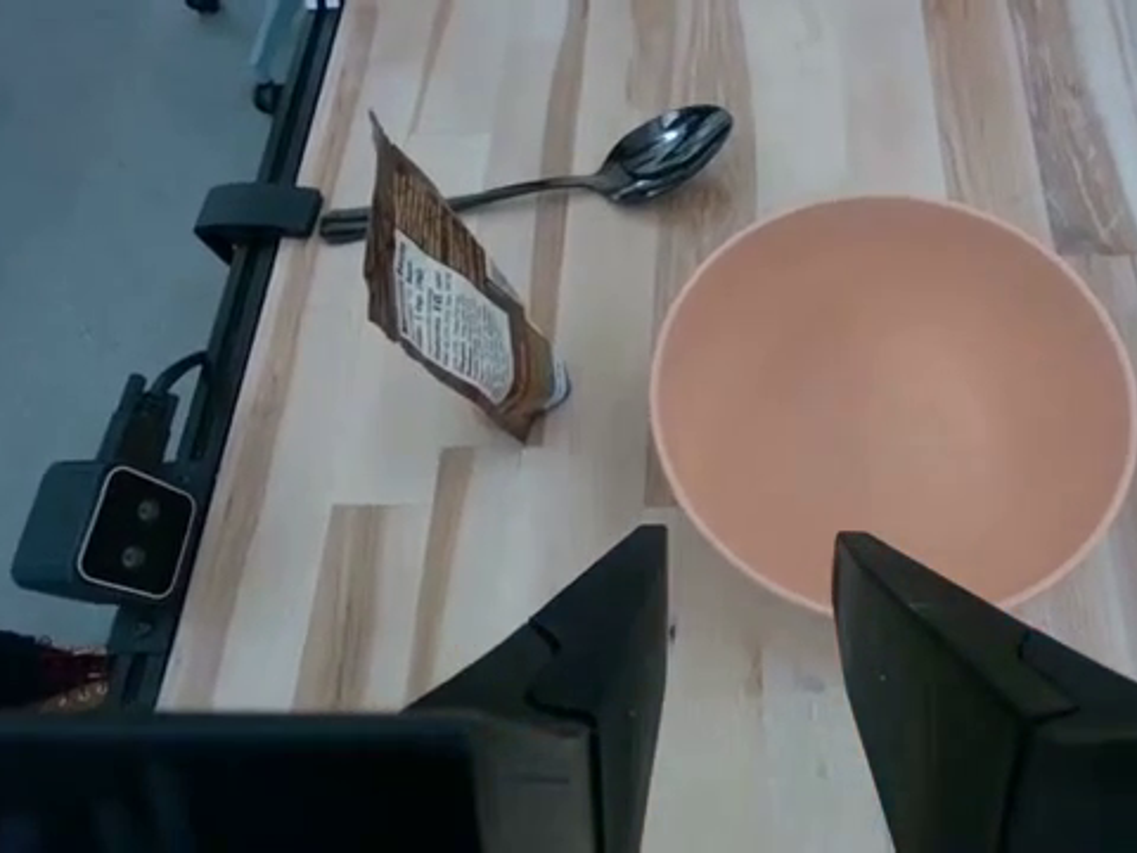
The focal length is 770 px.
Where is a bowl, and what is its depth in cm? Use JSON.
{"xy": [896, 401], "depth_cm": 30.2}
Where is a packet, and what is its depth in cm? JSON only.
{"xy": [448, 309], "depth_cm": 25.4}
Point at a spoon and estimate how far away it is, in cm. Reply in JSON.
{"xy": [664, 152], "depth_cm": 34.6}
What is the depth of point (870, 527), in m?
0.287
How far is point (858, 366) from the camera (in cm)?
30.6
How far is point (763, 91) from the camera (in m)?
0.388
